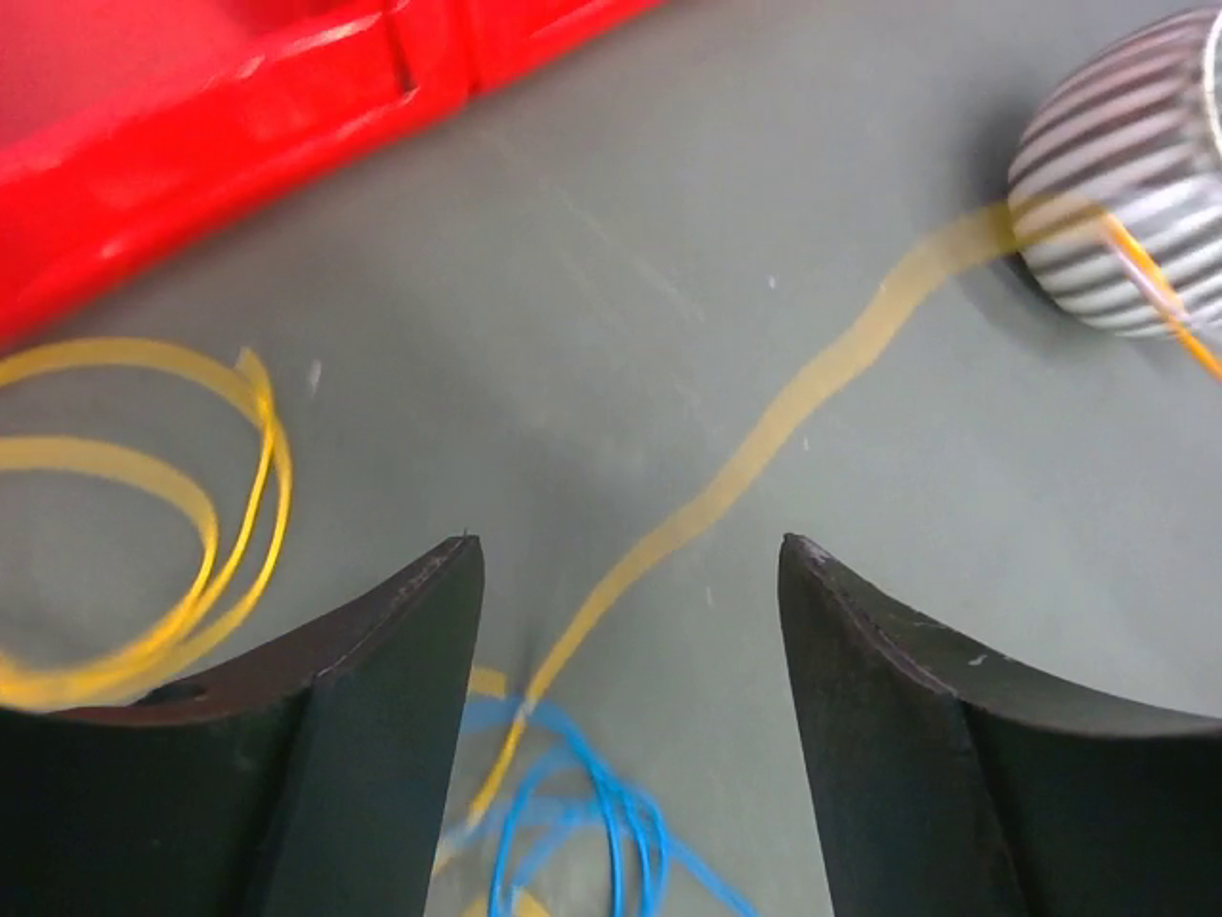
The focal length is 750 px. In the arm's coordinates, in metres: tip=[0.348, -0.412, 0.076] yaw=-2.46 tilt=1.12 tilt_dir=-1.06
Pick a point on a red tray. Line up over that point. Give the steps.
Red tray: at (155, 119)
Where the gripper would land: (560, 573)
Offset right in the image ≈ -0.094 m
Offset up in the image ≈ 0.079 m
Image right, in the arm's axes = (cos(yaw), sin(yaw)) = (cos(-2.46), sin(-2.46)) = (-0.777, -0.630)
Image up, in the arm's axes = (-sin(yaw), cos(yaw)) = (0.630, -0.777)
Move = offset right × image right + offset up × image up = -0.094 × (-0.777, -0.630) + 0.079 × (0.630, -0.777) = (0.123, -0.002) m
Goal = tip + move = (0.348, -0.412) + (0.123, -0.002) = (0.471, -0.414) m
Distance to move = √(0.123² + (-0.002)²) = 0.123 m
Lined up already (within 0.02 m)? 0.123 ≥ 0.02, so no
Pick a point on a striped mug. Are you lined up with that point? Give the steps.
Striped mug: at (1127, 138)
Where the gripper would land: (560, 573)
Offset right in the image ≈ 0.154 m
Offset up in the image ≈ 0.126 m
Image right, in the arm's axes = (cos(yaw), sin(yaw)) = (cos(-2.46), sin(-2.46)) = (-0.777, -0.630)
Image up, in the arm's axes = (-sin(yaw), cos(yaw)) = (0.630, -0.777)
Move = offset right × image right + offset up × image up = 0.154 × (-0.777, -0.630) + 0.126 × (0.630, -0.777) = (-0.040, -0.195) m
Goal = tip + move = (0.348, -0.412) + (-0.040, -0.195) = (0.308, -0.607) m
Distance to move = √((-0.040)² + (-0.195)²) = 0.199 m
Lined up (within 0.02 m)? 0.199 ≥ 0.02, so no
